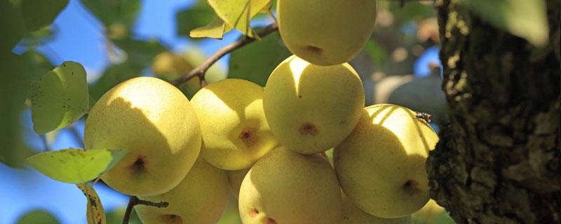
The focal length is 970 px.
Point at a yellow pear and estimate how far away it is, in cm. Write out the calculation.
Location: (144, 134)
Edges: (125, 81), (167, 190)
Size in the image = √((167 - 125)² + (190 - 81)²) = 117 px
Actual size ≈ 7.0 cm
Distance = focal length × actual size / size in the image = 970 × 7.0 / 117 = 58.0 cm
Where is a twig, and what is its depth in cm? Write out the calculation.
Location: (221, 54)
Edges: (171, 83), (276, 24)
Size in the image = √((276 - 171)² + (83 - 24)²) = 120 px
Actual size ≈ 8.7 cm
Distance = focal length × actual size / size in the image = 970 × 8.7 / 120 = 70.3 cm
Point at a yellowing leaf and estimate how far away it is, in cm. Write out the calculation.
Location: (76, 163)
Edges: (29, 164), (126, 152)
Size in the image = √((126 - 29)² + (164 - 152)²) = 98 px
Actual size ≈ 5.4 cm
Distance = focal length × actual size / size in the image = 970 × 5.4 / 98 = 53.4 cm
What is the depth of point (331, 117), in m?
0.588
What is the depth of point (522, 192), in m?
0.498
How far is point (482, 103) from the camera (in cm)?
47.6
